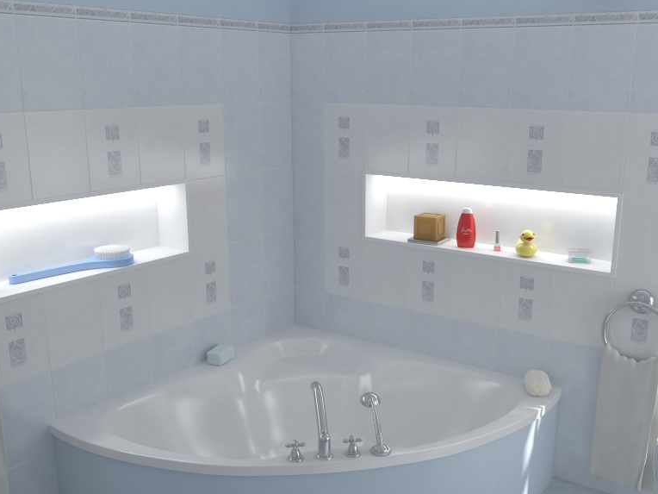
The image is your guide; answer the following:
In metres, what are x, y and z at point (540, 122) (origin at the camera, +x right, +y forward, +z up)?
(0.90, 3.23, 0.53)

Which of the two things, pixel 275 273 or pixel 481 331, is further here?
pixel 275 273

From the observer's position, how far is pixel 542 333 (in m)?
3.39

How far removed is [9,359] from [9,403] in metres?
0.18

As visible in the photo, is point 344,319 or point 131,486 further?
point 344,319

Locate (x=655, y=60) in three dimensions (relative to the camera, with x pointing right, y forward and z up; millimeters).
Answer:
(1256, 2911, 715)

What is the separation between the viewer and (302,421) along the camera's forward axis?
147 inches

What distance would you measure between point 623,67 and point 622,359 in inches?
46.6

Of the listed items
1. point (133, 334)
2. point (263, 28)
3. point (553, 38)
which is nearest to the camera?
point (553, 38)

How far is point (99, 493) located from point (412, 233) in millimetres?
1934

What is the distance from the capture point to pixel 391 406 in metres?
3.67

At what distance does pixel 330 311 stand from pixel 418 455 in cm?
141

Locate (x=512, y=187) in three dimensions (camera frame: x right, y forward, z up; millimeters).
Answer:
(808, 3351, 262)

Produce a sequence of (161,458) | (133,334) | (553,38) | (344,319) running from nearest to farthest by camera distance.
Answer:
(161,458), (553,38), (133,334), (344,319)

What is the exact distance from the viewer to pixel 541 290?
3356 mm

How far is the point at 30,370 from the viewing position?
2980mm

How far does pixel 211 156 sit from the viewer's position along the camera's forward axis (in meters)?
3.60

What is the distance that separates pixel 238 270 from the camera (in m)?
3.85

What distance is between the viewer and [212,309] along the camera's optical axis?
3.74m

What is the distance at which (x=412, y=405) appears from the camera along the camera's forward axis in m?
3.65

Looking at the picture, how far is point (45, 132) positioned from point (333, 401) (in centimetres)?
181

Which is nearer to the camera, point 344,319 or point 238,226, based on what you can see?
point 238,226

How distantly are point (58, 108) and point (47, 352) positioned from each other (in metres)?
0.94
